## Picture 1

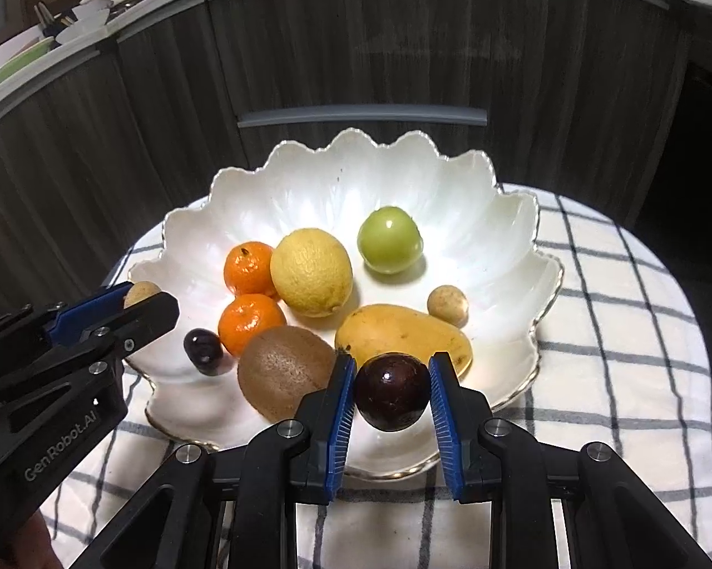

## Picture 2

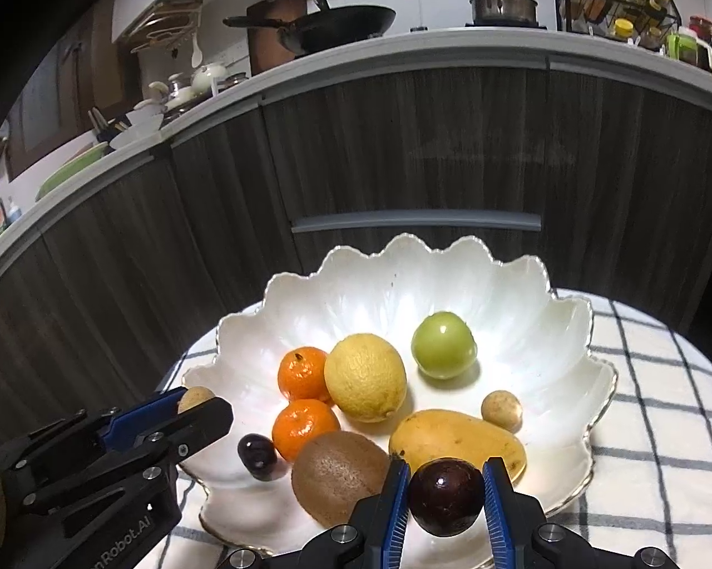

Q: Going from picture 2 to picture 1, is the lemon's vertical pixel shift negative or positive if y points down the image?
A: Negative.
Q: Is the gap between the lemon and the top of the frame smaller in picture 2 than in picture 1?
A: No.
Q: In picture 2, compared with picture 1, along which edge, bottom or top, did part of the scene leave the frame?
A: Bottom.
